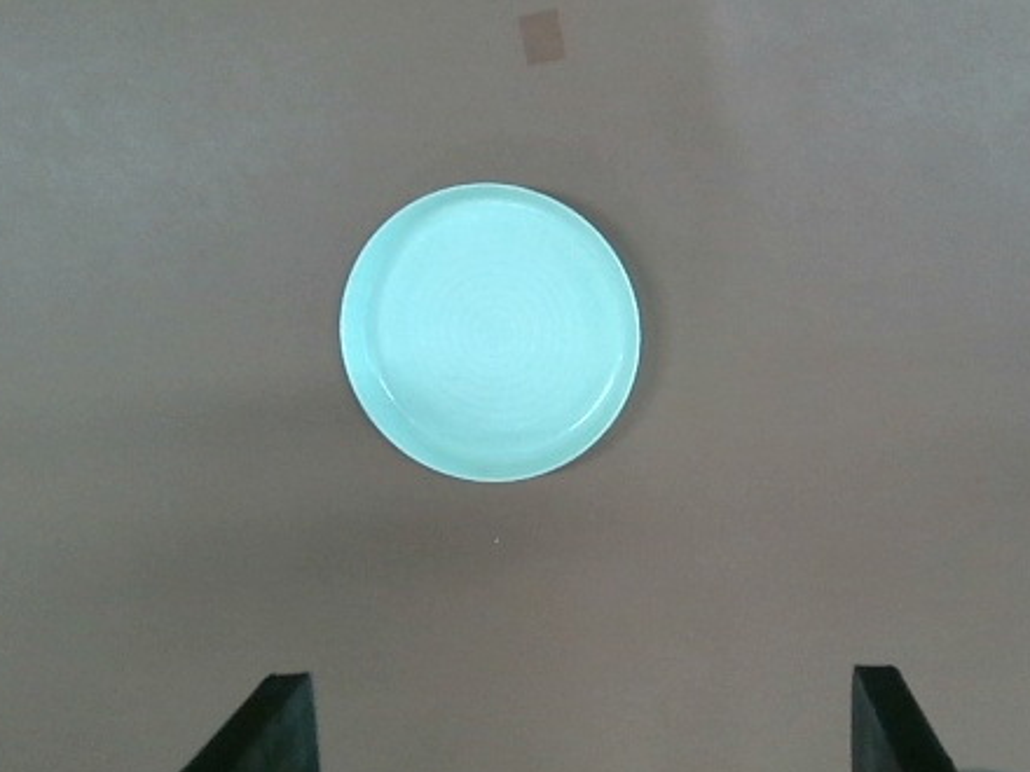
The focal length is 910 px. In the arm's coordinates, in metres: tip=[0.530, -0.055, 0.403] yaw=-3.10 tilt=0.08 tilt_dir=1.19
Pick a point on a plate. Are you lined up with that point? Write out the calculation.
Plate: at (490, 309)
Where the gripper would land: (652, 337)
Offset right in the image: about -0.100 m
Offset up in the image: about 0.019 m
Image right, in the arm's axes = (cos(yaw), sin(yaw)) = (cos(-3.10), sin(-3.10)) = (-0.999, -0.042)
Image up, in the arm's axes = (-sin(yaw), cos(yaw)) = (0.042, -0.999)
Move = offset right * image right + offset up * image up = -0.100 * (-0.999, -0.042) + 0.019 * (0.042, -0.999) = (0.101, -0.015) m
New position = tip + move = (0.530, -0.055) + (0.101, -0.015) = (0.631, -0.070) m
Distance to move = sqrt(0.101^2 + (-0.015)^2) = 0.102 m
Lined up (within 0.02 m)? 0.102 >= 0.02, so no
